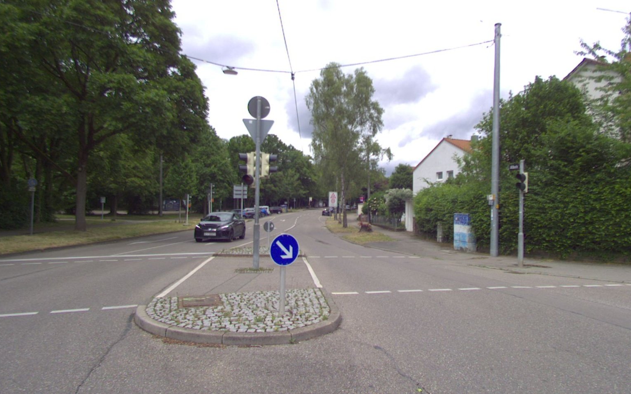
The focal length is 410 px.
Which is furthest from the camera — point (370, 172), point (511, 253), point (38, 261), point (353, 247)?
point (370, 172)

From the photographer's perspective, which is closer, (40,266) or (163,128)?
(40,266)

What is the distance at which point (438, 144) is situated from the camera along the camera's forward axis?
4916 cm

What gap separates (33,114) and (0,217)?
11.9 m

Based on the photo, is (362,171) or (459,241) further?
(362,171)

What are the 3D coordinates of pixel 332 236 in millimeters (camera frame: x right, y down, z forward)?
(1339, 2949, 31698)

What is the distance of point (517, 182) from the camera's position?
15418mm

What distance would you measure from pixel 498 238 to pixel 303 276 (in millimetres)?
9607

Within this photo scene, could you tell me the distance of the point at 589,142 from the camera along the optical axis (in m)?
14.0

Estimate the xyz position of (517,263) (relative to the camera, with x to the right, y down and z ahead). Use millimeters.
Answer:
(7371, 2339, 14722)

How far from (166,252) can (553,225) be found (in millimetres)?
15099

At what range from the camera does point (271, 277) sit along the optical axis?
1034 cm

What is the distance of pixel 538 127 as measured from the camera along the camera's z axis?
16.3 m

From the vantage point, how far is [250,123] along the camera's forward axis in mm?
10782

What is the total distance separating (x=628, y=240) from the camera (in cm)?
1293

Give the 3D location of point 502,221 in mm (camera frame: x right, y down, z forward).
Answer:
(7591, 951, 16457)

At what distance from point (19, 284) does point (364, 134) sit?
29.4 m

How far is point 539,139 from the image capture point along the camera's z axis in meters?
16.2

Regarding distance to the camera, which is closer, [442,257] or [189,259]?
[189,259]

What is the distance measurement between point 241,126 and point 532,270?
9.91m

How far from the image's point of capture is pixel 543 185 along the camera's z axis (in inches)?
581

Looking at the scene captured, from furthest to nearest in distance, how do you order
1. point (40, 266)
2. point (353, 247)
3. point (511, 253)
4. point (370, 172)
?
point (370, 172), point (353, 247), point (511, 253), point (40, 266)

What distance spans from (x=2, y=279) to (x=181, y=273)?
14.4 ft
